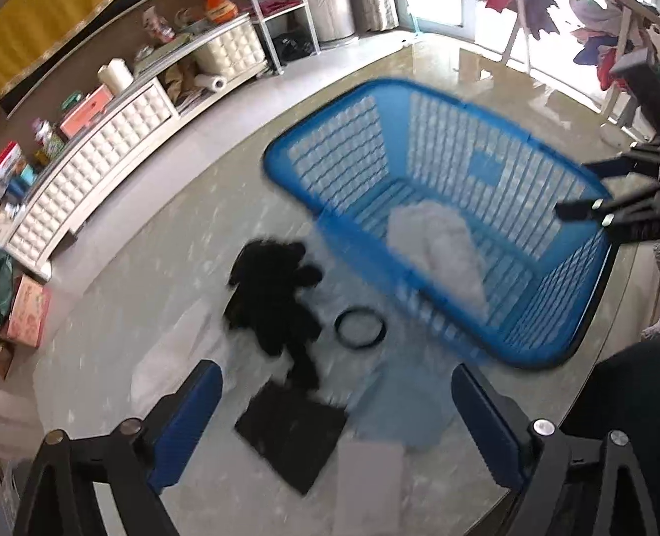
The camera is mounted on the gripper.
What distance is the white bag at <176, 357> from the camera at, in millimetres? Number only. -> 273
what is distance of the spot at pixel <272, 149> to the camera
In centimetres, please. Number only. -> 24.6
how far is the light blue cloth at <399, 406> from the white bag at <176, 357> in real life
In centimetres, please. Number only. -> 22.3
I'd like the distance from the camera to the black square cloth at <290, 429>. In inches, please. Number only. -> 9.7
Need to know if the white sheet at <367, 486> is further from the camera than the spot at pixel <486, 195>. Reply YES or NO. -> NO
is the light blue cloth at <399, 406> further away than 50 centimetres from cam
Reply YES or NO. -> NO
